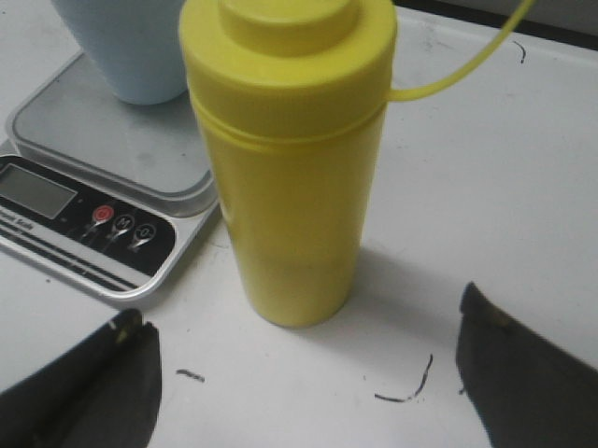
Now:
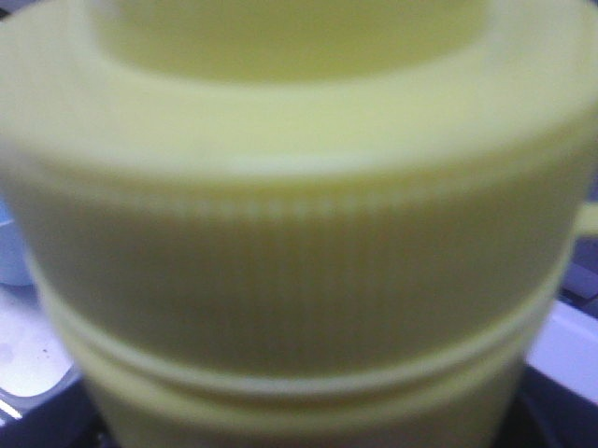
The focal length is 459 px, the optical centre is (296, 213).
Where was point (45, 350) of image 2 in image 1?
[184, 154]
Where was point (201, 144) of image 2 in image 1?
out of view
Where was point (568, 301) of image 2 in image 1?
out of view
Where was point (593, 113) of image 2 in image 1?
out of view
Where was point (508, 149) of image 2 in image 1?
out of view
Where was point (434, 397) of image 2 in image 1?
on the gripper
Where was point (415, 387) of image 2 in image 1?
on the gripper
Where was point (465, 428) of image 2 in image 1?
on the gripper
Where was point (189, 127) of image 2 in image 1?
out of view
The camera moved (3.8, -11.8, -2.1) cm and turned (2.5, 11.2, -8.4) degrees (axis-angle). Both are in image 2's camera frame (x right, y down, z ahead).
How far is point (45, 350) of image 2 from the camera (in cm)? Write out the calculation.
In image 1: (184, 154)
Lens distortion: small
Without the rotation = (184, 154) rotated by (-2.5, -11.2, 8.4) degrees = (93, 147)
Disparity in y = 147 - 350 = -203 px
Pixels from centre = 147 - 213 = -66 px
Depth = (focal length * move down - pixels from centre * move ahead) / disparity = (459 * (-11.8) - (-66) * (-2.1)) / (-203) = (-5416.2 - 138.6) / (-203) = -5554.8 / (-203) = 27.4 cm
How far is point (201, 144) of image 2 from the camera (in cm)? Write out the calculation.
In image 1: out of view, so can't triangulate
Depth by eye: about 21.7 cm
